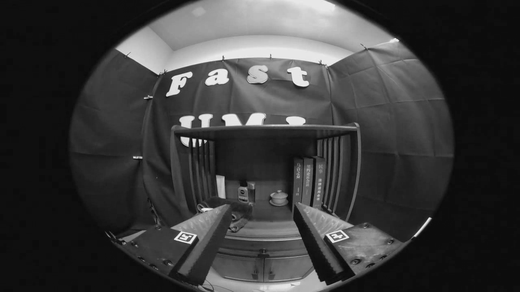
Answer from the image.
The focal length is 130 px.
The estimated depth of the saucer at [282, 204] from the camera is 57.3 cm.
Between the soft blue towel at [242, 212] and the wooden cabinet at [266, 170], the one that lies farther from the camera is the wooden cabinet.
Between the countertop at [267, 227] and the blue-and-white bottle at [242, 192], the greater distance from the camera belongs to the blue-and-white bottle.
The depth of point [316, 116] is 108.7 cm.
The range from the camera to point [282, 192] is 66.2 cm.
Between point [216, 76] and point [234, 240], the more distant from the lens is point [216, 76].
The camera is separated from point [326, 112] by 109.3 cm.
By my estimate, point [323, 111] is 109.2 cm from the camera.
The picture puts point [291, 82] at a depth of 111.5 cm.
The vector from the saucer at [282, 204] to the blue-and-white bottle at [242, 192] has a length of 20.5 cm.
